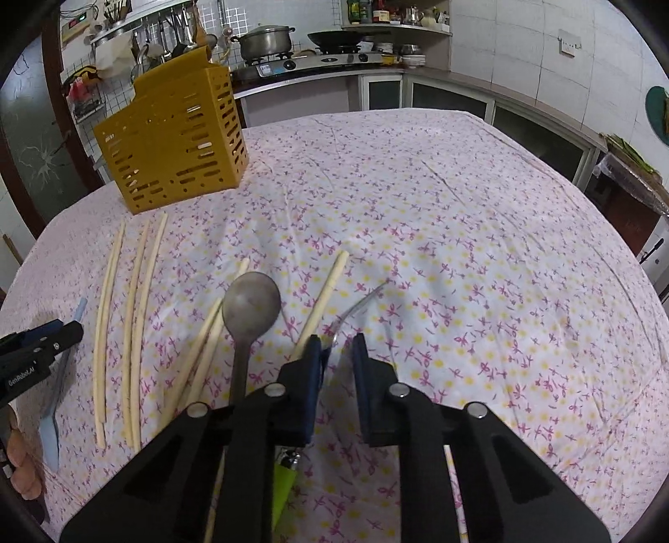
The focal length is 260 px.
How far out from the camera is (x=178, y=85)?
0.488 feet

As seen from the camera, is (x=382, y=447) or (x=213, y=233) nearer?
(x=382, y=447)

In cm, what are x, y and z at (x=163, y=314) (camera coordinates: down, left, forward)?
(2.7, 11.6, 14.5)

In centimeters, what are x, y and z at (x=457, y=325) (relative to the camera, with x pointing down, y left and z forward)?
(2.8, -6.6, 12.6)

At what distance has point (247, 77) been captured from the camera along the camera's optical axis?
2.797ft

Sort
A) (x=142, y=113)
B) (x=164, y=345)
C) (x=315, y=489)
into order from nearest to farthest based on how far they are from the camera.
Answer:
1. (x=315, y=489)
2. (x=164, y=345)
3. (x=142, y=113)

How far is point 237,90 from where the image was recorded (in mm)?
794

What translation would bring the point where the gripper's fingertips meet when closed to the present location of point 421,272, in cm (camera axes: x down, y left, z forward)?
(-3.8, -5.1, 2.1)

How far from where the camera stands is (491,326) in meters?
0.123

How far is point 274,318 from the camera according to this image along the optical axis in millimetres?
136

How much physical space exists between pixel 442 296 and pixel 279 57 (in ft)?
4.247

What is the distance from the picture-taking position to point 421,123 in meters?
0.332

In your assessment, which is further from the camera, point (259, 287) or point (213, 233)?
point (213, 233)

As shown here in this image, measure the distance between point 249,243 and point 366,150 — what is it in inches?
6.87

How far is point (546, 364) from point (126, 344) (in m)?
0.263

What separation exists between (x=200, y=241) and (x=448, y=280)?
0.613ft

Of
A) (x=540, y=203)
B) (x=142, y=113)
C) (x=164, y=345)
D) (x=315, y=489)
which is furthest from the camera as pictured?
(x=540, y=203)

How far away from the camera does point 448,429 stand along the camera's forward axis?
63 millimetres

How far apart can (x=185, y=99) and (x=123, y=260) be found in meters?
0.161

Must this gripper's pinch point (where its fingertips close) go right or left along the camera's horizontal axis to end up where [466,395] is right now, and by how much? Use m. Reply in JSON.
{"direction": "right", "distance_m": 0.061}

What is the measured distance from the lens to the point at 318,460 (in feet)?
0.295

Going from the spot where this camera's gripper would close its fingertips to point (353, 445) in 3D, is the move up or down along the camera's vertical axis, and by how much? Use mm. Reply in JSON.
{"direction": "down", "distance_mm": 38}

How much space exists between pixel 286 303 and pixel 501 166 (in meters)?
0.282

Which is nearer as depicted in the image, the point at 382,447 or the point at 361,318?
the point at 382,447

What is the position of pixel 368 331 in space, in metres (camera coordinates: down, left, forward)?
(0.029, -0.017, 0.130)

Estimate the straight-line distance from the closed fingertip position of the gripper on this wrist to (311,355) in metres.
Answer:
0.031

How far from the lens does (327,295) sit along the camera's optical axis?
14.6 cm
